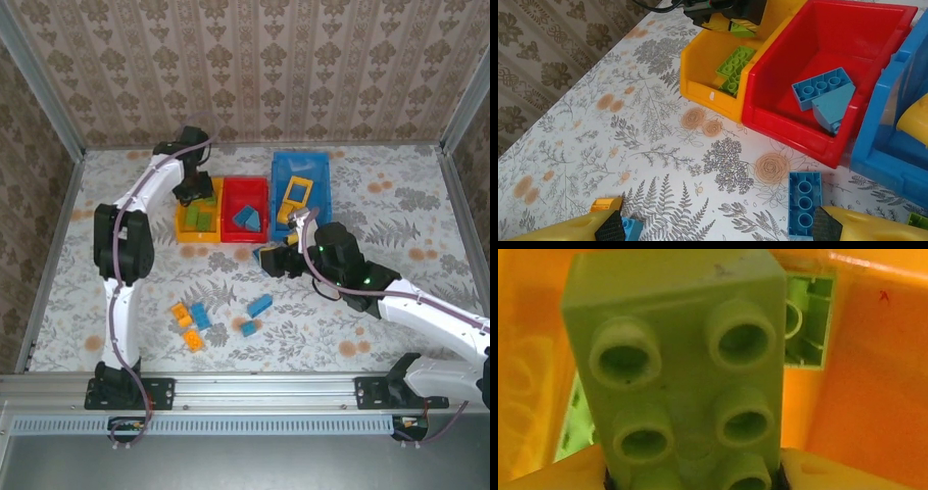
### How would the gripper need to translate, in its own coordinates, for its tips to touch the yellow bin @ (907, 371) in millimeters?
57 right / 11 up / 24 forward

